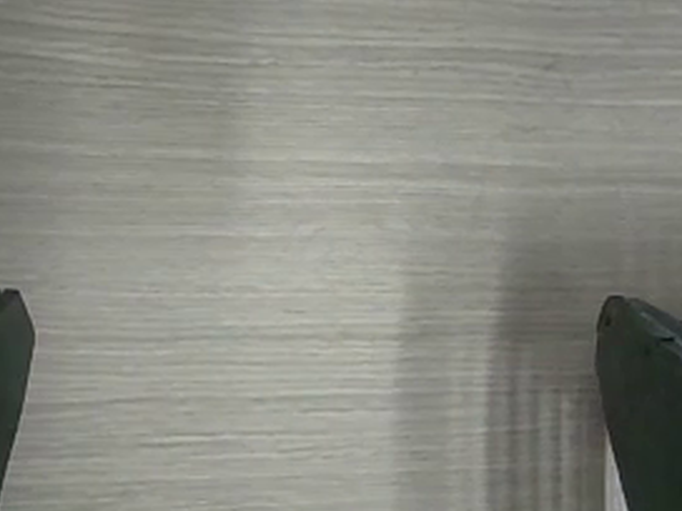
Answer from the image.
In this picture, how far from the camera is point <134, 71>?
Maybe 35.9 cm.
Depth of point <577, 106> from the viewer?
About 39.6 cm.
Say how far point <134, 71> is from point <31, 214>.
That's roughly 6.5 cm.
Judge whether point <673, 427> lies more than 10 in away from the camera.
no
